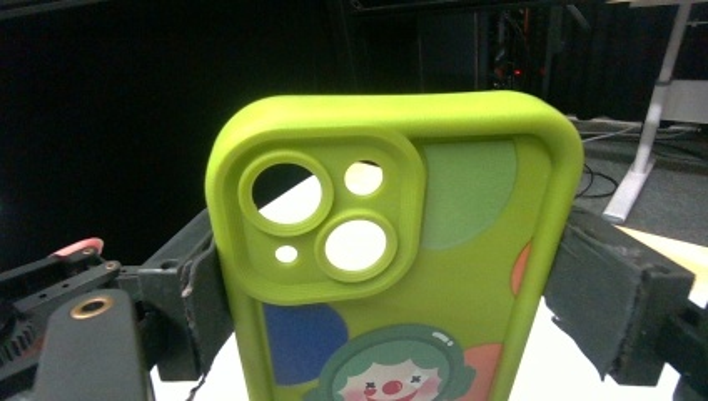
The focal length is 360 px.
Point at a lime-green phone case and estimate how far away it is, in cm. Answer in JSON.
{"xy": [384, 279], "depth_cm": 7.7}
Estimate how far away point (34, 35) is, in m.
0.750
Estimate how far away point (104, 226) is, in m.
0.920
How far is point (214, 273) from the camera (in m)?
0.074
